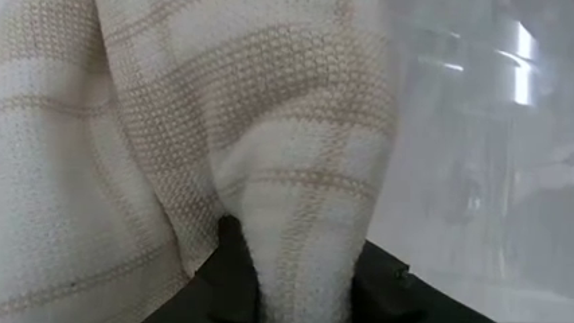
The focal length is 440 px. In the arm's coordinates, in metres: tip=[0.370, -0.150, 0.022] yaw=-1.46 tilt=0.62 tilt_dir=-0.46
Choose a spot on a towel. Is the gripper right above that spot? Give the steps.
Towel: pixel (301, 279)
Where the gripper would land: (247, 244)
Offset right in the image ≈ -0.012 m, ignoring height (the point only appears right of the landing spot because of the viewpoint)
Offset up in the image ≈ -0.005 m
Image right, in the arm's axes = (cos(yaw), sin(yaw)) = (cos(-1.46), sin(-1.46)) = (0.111, -0.994)
Image up, in the arm's axes = (-sin(yaw), cos(yaw)) = (0.994, 0.111)
Move = offset right × image right + offset up × image up = -0.012 × (0.111, -0.994) + (-0.005) × (0.994, 0.111) = (-0.006, 0.011) m
Target = tip + move = (0.370, -0.150) + (-0.006, 0.011) = (0.364, -0.139) m
Distance to move = √((-0.006)² + 0.011²) = 0.013 m
Lined up (within 0.02 m)? 0.013 < 0.02, so yes
